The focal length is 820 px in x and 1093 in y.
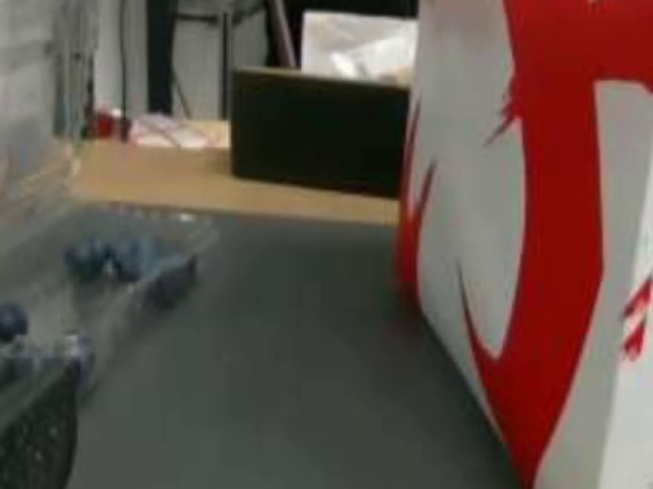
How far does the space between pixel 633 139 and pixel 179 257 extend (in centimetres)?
33.3

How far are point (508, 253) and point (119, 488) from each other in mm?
172

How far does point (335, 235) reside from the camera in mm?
641

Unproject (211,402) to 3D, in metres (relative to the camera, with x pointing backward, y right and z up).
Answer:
(-0.390, -0.056, -0.058)

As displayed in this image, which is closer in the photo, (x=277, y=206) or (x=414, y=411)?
(x=414, y=411)

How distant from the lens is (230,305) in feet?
1.642

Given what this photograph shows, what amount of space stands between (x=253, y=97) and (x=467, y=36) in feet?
1.415

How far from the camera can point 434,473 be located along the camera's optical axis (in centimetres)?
34.2

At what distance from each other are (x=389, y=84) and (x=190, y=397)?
401 millimetres

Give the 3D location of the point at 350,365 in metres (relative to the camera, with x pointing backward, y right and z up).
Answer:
(-0.433, 0.013, -0.050)

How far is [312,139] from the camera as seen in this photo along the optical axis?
0.764m

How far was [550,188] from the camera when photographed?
0.981 feet

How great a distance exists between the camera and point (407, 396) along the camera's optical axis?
40.4 cm

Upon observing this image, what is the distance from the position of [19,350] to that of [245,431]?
0.114 m

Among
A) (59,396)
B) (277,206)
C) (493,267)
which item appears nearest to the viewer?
(59,396)

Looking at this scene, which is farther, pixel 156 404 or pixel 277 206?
pixel 277 206

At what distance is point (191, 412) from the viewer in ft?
1.244

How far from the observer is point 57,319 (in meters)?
0.445

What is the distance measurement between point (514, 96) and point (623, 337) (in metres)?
0.094

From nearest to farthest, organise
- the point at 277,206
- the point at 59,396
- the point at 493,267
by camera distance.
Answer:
the point at 59,396, the point at 493,267, the point at 277,206

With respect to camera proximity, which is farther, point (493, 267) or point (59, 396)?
point (493, 267)

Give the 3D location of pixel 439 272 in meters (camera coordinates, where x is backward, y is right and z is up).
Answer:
(-0.416, 0.057, -0.012)

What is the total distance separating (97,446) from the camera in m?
0.349
